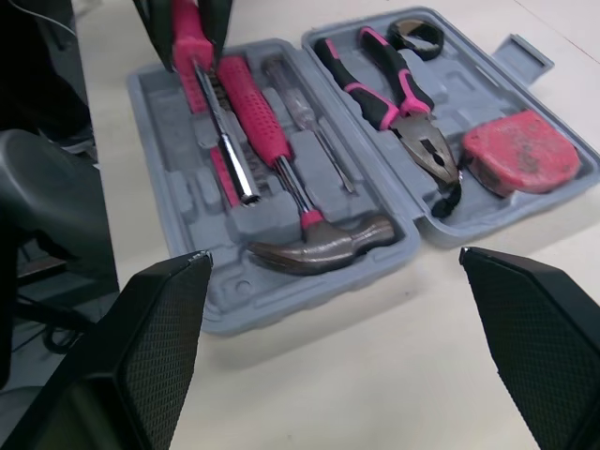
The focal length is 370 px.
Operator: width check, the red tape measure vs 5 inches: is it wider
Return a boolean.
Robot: False
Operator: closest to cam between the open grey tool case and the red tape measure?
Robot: The open grey tool case.
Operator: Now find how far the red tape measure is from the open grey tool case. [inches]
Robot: 6.6 inches.
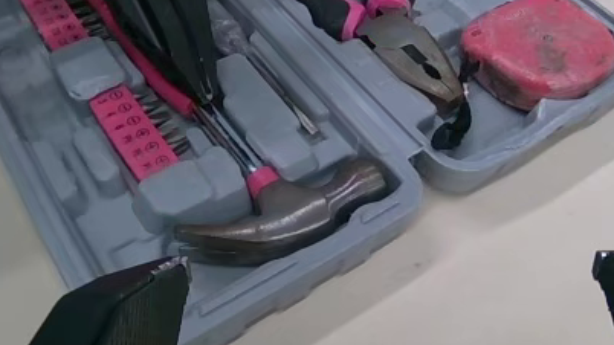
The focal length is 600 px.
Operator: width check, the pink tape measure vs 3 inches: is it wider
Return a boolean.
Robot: False
